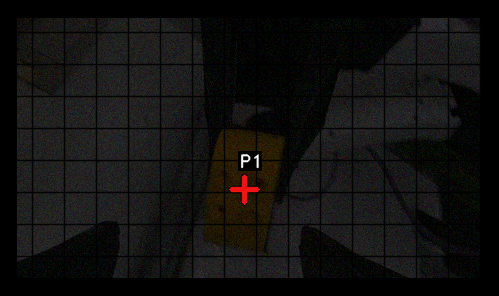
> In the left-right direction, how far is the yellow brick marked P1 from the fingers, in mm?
17 millimetres right or so.
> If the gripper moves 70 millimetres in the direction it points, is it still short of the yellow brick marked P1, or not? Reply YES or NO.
NO.
